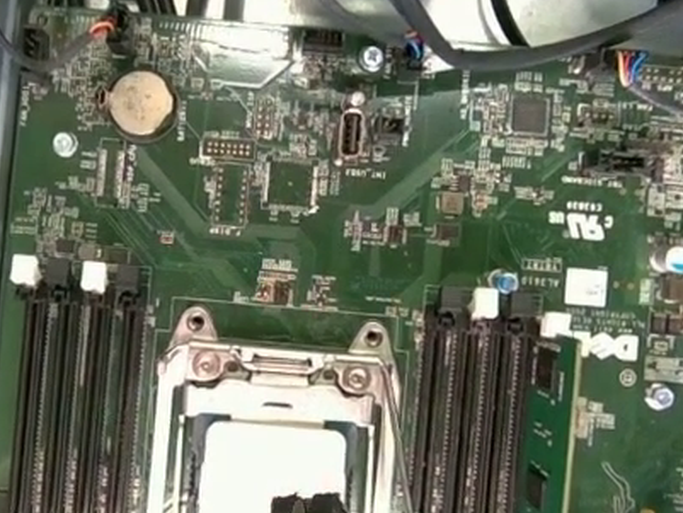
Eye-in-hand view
### For the point at (x=152, y=461) and the point at (x=649, y=43), which is farther from the camera? Answer in a sentence.
The point at (x=649, y=43) is further.

### the depth at the cpu located at (x=264, y=483)? Answer in a sentence.
I'd estimate 20.3 centimeters.

### Would you say the point at (x=312, y=144) lies more than 9 centimeters from where the camera is? True or false?
true

